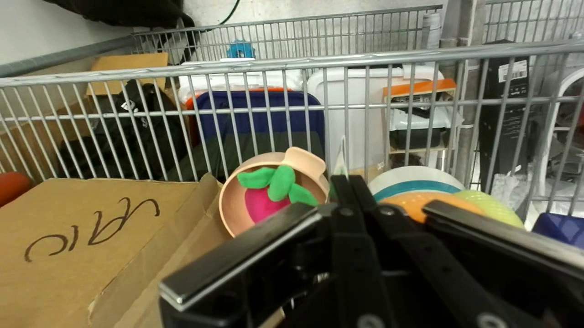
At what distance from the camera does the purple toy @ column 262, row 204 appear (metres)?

0.345

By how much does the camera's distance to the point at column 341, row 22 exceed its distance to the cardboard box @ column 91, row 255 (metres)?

0.576

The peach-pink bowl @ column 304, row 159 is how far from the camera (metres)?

0.307

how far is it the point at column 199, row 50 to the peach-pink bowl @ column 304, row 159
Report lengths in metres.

0.852

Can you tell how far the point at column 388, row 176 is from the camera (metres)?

0.334

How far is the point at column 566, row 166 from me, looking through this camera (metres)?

0.756

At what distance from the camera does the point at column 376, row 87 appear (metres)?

0.710

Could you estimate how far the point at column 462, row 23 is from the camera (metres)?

0.752

